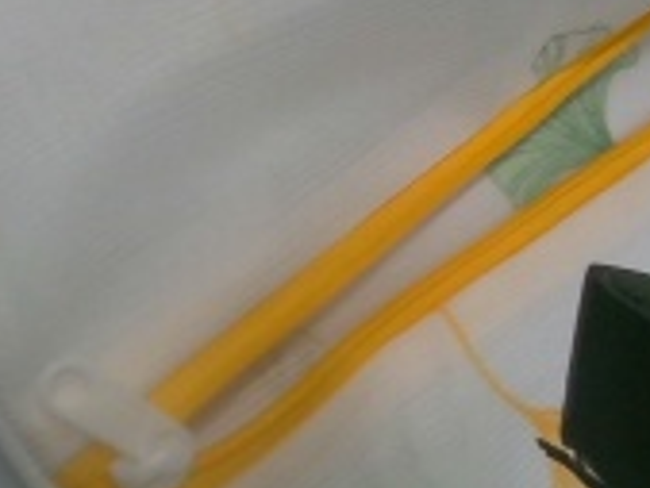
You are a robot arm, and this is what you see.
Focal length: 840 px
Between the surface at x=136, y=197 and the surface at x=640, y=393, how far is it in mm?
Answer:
~68 mm.
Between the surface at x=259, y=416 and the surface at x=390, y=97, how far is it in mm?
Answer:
~65 mm.
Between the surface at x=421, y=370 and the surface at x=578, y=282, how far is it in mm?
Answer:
~40 mm.
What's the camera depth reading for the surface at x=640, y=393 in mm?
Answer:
~91 mm.
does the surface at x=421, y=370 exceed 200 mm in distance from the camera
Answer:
No.
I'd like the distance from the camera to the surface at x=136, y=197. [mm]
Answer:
~118 mm.
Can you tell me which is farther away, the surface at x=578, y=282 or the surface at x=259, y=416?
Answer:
The surface at x=578, y=282.
